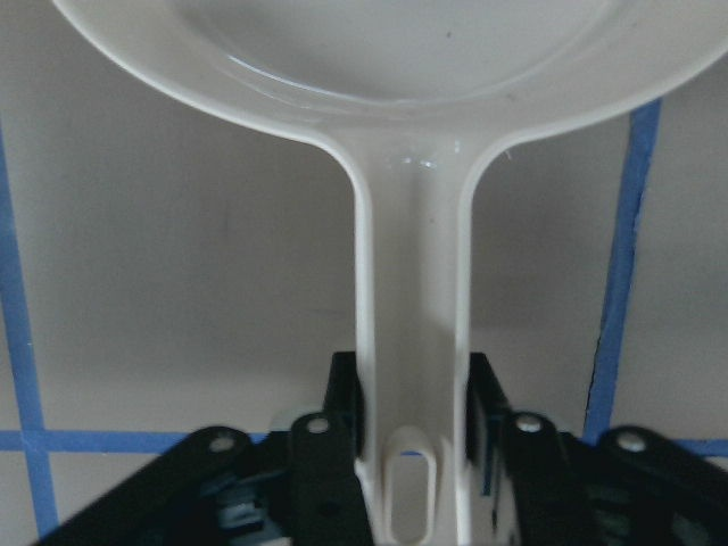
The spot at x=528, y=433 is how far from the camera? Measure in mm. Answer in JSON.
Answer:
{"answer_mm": 104}
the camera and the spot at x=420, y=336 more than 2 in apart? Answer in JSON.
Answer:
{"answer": true}
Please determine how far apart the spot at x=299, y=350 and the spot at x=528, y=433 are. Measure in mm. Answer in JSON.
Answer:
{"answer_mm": 123}
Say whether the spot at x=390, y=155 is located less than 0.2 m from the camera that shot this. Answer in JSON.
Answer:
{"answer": true}
